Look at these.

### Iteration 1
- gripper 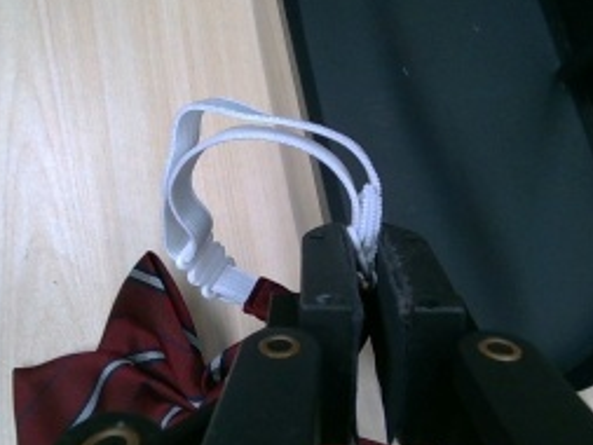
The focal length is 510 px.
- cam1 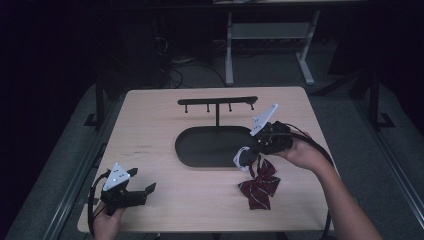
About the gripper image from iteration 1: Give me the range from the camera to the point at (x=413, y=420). About 0.076 metres

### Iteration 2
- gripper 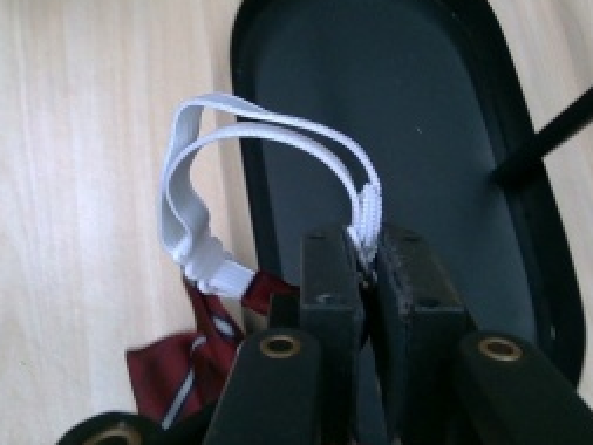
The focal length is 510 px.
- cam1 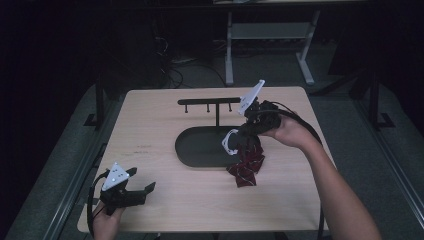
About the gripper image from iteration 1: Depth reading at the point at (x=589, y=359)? About 0.227 metres

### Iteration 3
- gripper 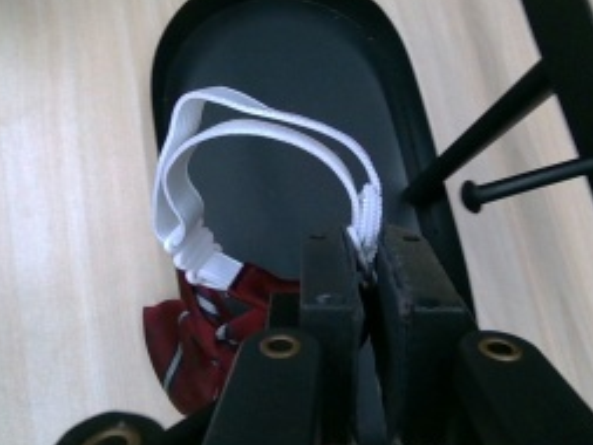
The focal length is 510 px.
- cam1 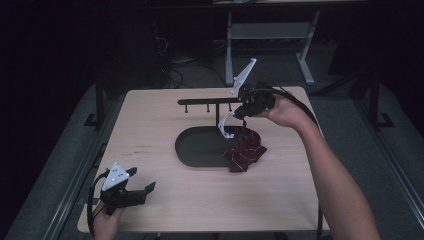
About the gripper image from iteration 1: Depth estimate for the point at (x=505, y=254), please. About 0.242 metres
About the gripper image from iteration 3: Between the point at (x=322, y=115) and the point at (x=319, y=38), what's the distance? About 0.054 metres
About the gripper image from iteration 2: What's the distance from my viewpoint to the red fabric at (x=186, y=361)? About 0.256 metres
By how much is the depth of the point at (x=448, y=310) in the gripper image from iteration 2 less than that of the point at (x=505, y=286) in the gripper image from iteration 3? 0.237 metres
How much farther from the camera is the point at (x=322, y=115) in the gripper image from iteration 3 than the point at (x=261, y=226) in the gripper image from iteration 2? 0.044 metres
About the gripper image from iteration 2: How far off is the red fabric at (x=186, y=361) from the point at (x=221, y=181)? About 0.099 metres
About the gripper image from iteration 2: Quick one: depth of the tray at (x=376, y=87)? About 0.302 metres
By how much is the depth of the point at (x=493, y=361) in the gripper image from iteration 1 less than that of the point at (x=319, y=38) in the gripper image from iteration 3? 0.268 metres
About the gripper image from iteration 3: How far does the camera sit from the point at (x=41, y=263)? About 0.294 metres
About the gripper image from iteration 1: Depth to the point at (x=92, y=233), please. About 0.238 metres
